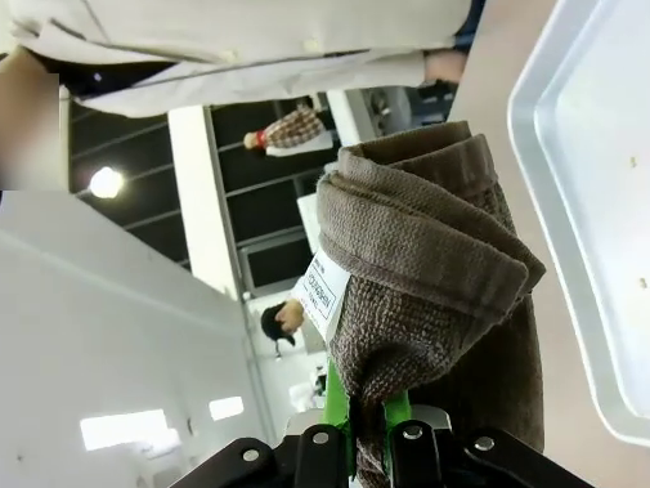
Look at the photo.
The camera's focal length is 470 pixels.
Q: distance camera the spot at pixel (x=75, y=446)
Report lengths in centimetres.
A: 202
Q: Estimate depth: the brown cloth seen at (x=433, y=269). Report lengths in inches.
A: 4
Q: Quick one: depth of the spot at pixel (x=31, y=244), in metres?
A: 2.25
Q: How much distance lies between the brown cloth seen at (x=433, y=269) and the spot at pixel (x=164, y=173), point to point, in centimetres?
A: 621
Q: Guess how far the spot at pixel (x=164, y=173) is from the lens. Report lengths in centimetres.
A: 587
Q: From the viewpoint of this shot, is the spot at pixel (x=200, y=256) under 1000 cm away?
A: yes
